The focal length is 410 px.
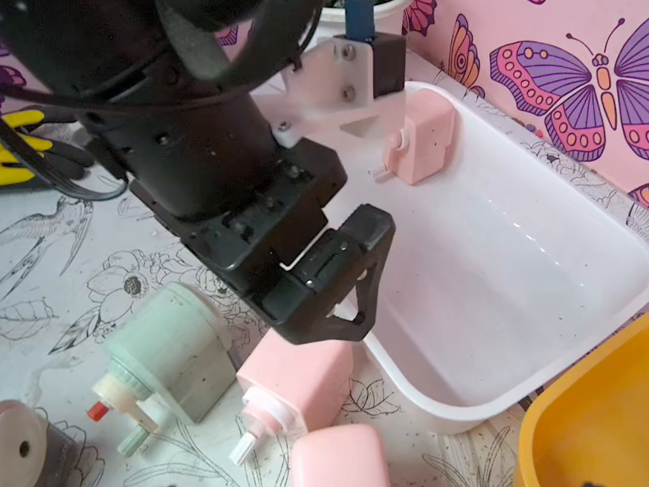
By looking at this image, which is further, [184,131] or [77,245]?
[77,245]

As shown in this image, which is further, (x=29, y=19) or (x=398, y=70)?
(x=398, y=70)

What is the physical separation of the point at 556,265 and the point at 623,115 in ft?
0.709

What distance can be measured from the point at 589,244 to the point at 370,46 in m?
0.290

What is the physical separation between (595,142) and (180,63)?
54.8 centimetres

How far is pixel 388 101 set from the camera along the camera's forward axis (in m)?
0.214

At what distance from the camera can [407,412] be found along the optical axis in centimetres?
31.4

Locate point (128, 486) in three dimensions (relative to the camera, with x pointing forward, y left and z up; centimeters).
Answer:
(30.0, 13.6, -16.1)

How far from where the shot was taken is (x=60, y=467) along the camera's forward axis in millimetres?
296

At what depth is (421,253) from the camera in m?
0.421

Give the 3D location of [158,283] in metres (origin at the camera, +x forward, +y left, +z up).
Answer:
(0.423, 0.156, -0.038)

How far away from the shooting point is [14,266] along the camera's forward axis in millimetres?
451

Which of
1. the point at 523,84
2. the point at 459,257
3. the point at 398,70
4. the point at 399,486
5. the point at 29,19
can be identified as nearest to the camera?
the point at 29,19

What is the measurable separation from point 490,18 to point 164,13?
60.2cm

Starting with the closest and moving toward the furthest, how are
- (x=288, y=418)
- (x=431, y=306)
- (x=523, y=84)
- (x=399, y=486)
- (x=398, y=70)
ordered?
(x=398, y=70)
(x=288, y=418)
(x=399, y=486)
(x=431, y=306)
(x=523, y=84)

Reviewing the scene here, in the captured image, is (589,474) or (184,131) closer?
(184,131)

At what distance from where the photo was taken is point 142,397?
0.919ft

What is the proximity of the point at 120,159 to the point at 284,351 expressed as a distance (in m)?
0.154

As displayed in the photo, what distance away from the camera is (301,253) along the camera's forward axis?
6.87 inches

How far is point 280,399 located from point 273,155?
146 millimetres

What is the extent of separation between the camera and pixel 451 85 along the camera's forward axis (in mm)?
643

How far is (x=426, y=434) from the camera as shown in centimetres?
30.1

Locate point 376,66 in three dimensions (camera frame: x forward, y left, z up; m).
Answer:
(0.203, -0.027, 0.078)
